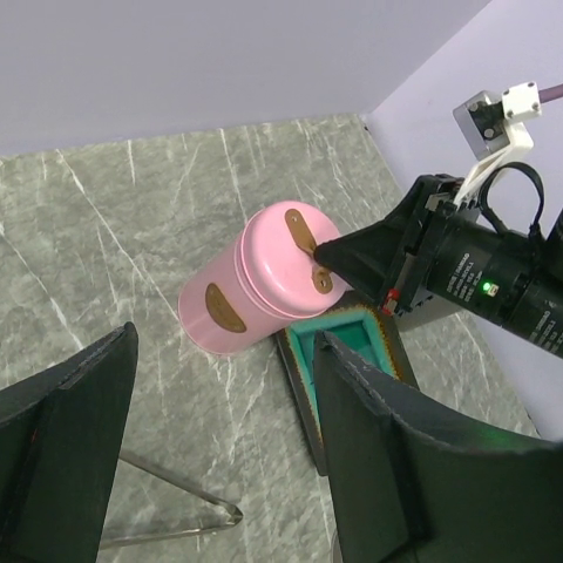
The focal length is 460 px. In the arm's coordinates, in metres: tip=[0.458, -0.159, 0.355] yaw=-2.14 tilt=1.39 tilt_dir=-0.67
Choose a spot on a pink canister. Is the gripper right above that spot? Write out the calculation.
Pink canister: pixel (263, 284)
Where the gripper would land: (57, 454)
Error right in the image ≈ 0.119 m
Error up in the image ≈ 0.128 m
Image right, in the arm's axes = (cos(yaw), sin(yaw)) = (cos(-2.14), sin(-2.14)) = (-0.539, -0.842)
Image up, in the arm's axes = (-sin(yaw), cos(yaw)) = (0.842, -0.539)
Move = error right × image right + error up × image up = 0.119 × (-0.539, -0.842) + 0.128 × (0.842, -0.539) = (0.044, -0.169) m
Goal = tip + move = (0.458, -0.159) + (0.044, -0.169) = (0.502, -0.328) m
Distance to move = √(0.044² + (-0.169)²) = 0.175 m
Lined up (within 0.02 m)? 0.175 ≥ 0.02, so no
